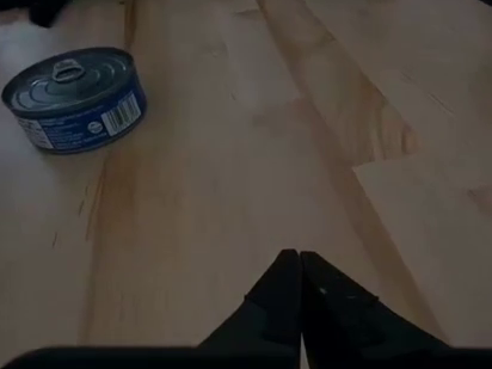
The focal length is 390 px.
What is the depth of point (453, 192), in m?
0.192
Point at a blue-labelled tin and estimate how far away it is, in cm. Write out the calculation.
Position in the image: (74, 97)
Opposite edges: (19, 121), (137, 80)
Span in the image = sqrt((137 - 19)**2 + (121 - 80)**2) = 125 px
True span ~ 7.6 cm
Depth = focal length * true span / span in the image = 390 * 7.6 / 125 = 23.7 cm
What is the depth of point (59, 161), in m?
0.244
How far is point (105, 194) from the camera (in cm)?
21.8
